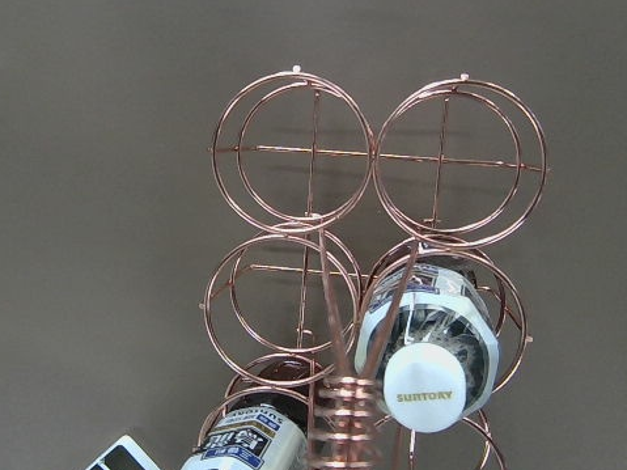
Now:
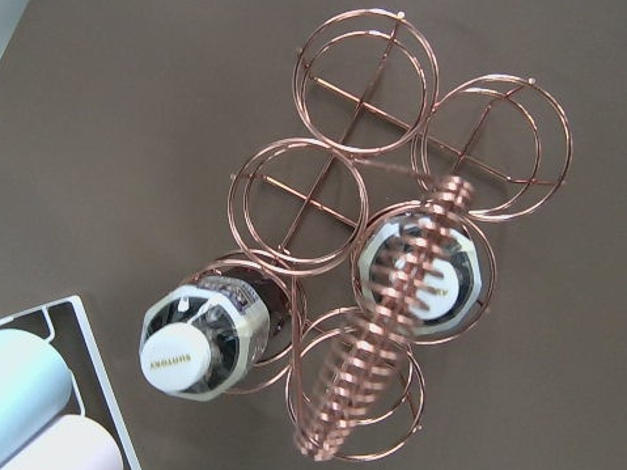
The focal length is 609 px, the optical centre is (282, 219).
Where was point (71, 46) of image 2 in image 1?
[14, 198]
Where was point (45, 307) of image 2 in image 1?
[99, 459]
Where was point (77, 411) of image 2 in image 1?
out of view
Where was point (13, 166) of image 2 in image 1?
[11, 335]
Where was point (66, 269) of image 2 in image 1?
[102, 411]
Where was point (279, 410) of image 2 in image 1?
out of view
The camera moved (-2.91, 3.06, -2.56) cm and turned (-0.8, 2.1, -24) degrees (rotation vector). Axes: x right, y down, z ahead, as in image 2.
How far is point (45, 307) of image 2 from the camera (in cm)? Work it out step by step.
Match in image 1: (99, 459)
Lens distortion: small
Without the rotation = (99, 459) rotated by (0.8, -2.1, 24) degrees = (-5, 352)
Disparity in x = -5 - 45 = -50 px
Pixels from centre = -5 - 282 = -287 px
Depth = (focal length * move right - pixels from centre * move ahead) / disparity = (609 * (-2.91) - (-287) * (-2.56)) / (-50) = (-1772.19 - 734.72) / (-50) = -2506.91 / (-50) = 50.1 cm
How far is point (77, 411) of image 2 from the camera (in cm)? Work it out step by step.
Match in image 1: out of view, so can't triangulate
Depth by eye ≈ 51.3 cm
